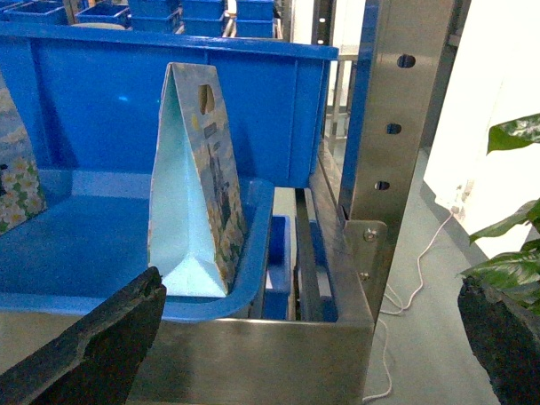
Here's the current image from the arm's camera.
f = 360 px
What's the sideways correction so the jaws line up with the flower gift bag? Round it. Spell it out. Left seven centimetres.
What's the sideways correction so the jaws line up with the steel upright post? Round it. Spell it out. Right eight centimetres.
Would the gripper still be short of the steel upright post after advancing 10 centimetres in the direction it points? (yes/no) Yes.
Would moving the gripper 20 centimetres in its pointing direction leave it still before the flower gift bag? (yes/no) No.
